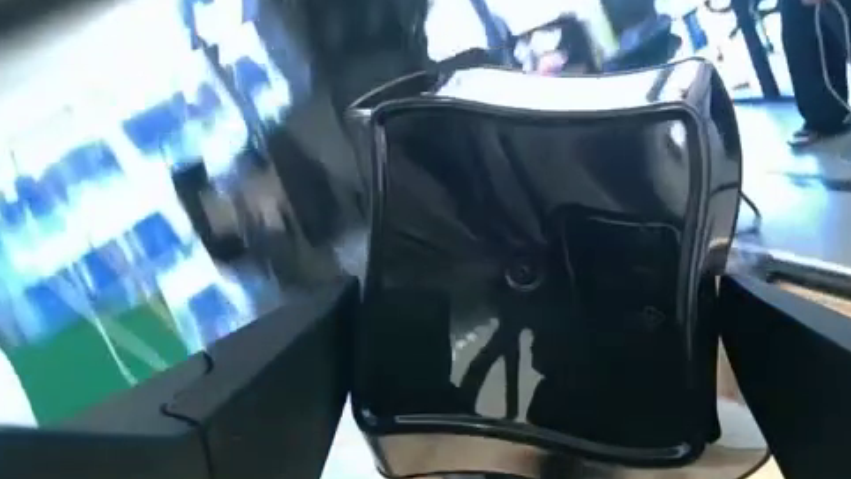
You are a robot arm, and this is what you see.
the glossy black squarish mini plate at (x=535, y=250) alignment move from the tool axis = 0.4 centimetres to the left, then 1.4 centimetres up.
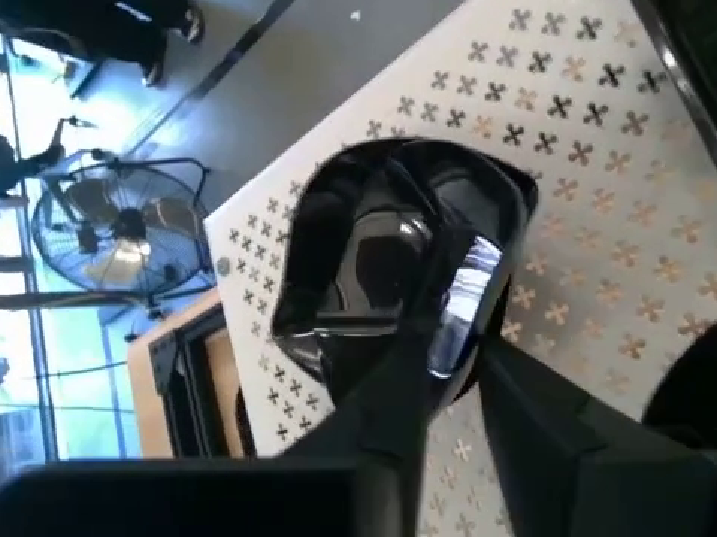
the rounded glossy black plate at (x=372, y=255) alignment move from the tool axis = 2.1 centimetres to the left, then 1.6 centimetres up.
